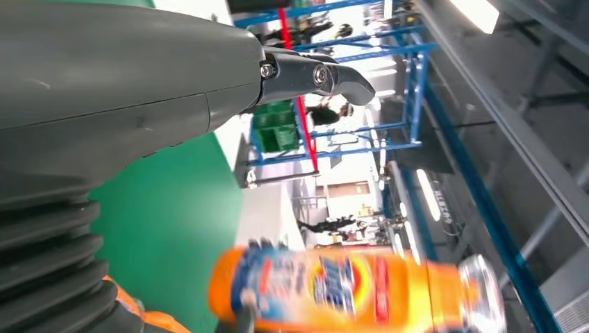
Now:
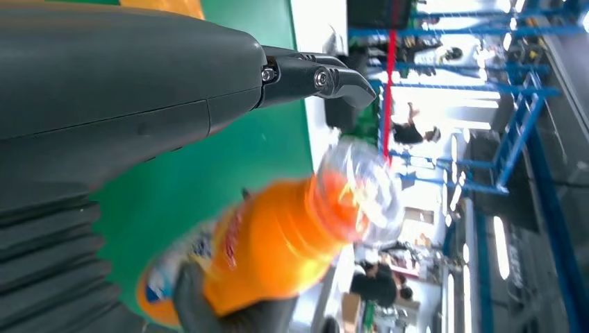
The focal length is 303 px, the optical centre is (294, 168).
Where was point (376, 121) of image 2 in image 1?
[291, 109]
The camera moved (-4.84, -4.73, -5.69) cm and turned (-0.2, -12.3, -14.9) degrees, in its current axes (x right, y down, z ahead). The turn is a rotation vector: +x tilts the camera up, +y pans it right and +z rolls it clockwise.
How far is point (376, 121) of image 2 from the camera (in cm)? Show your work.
Same point in image 1: (291, 109)
Lens distortion: small
Corrected for the turn = (291, 109) rotated by (0.2, 12.3, 14.9) degrees = (372, 116)
Shift in y = 116 − 121 = -5 px, too small to triangulate
Depth by eye ≈ 226.4 cm
